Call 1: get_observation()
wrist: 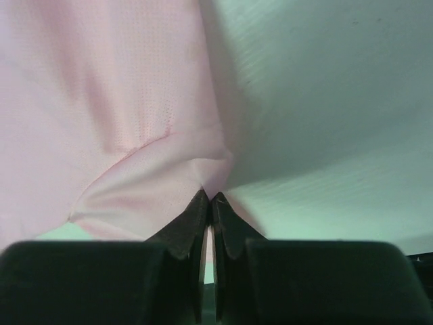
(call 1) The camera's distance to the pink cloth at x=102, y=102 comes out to 5.0 inches.
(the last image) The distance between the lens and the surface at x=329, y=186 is 5.3 inches.
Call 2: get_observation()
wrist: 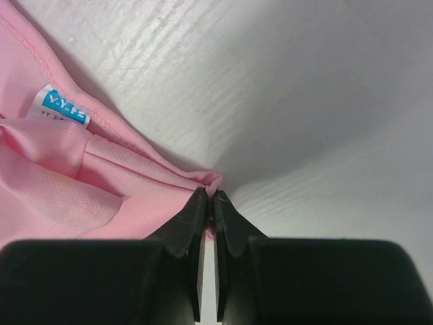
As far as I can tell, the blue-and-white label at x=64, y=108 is 5.0 inches from the camera.
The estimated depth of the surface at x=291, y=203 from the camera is 6.0 inches.
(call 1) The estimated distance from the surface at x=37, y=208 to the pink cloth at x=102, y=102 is 5.4 inches.
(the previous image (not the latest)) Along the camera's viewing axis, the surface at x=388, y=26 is 3.3 inches out.
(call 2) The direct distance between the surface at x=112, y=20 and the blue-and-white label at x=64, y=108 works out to 1.9 inches.
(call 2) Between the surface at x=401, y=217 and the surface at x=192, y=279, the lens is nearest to the surface at x=192, y=279.
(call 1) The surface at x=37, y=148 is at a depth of 6.3 inches.
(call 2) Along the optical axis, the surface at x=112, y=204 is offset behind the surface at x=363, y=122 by 1.0 inches.
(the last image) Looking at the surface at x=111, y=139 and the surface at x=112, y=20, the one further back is the surface at x=111, y=139.
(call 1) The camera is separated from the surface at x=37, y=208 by 8.3 inches.
